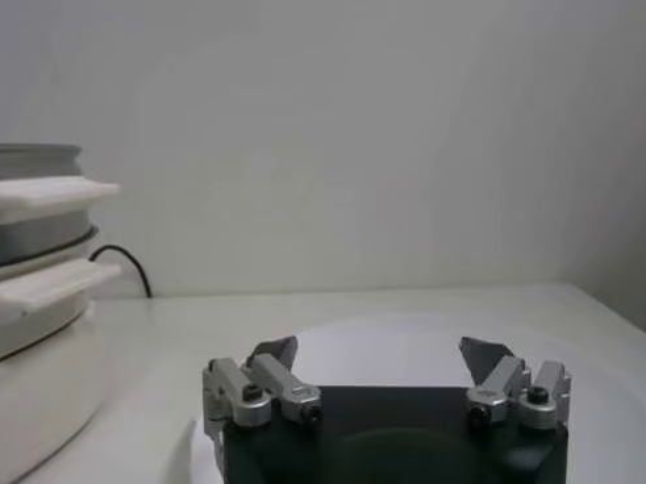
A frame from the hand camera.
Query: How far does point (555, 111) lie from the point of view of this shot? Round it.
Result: About 55cm.
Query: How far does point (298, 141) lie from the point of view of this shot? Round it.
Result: About 60cm.
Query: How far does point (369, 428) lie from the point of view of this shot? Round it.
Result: About 14cm.
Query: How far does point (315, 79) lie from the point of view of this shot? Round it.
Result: About 58cm.
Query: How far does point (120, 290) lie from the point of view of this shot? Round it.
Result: About 68cm.
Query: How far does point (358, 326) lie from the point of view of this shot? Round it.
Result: About 46cm.
